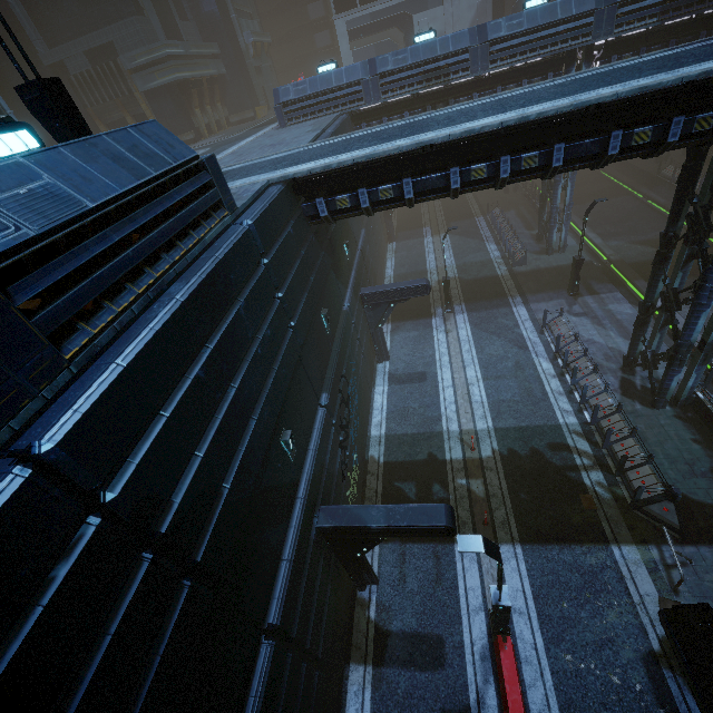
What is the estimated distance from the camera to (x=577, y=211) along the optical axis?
33.3 m

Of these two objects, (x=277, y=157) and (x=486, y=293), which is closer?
(x=277, y=157)

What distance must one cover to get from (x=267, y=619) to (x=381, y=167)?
11.3 metres

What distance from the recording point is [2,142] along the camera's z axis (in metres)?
5.18

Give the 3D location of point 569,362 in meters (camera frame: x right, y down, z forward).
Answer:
(10.58, 0.30, 17.69)

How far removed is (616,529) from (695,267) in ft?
68.4

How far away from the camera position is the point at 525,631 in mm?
10695

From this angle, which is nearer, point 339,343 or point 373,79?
point 339,343

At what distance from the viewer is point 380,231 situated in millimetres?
30047

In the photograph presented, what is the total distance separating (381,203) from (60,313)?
30.3ft

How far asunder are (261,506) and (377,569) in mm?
7703

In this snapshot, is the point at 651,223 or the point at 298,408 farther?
the point at 651,223

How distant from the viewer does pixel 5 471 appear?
322cm

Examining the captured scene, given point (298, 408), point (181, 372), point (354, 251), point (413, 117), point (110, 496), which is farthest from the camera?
point (354, 251)

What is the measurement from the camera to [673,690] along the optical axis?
9.15 m

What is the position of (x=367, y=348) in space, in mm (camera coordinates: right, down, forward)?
(563, -445, 18969)

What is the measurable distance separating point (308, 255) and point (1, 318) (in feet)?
28.2

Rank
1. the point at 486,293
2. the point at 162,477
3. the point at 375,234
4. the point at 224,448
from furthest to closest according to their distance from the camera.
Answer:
the point at 375,234
the point at 486,293
the point at 224,448
the point at 162,477

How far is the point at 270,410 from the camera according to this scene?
7.82 meters

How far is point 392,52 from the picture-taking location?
20000mm

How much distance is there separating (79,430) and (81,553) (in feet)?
4.05

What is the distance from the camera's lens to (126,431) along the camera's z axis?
4285mm

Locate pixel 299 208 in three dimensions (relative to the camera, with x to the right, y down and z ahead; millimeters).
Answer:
(-1818, -4678, 11297)
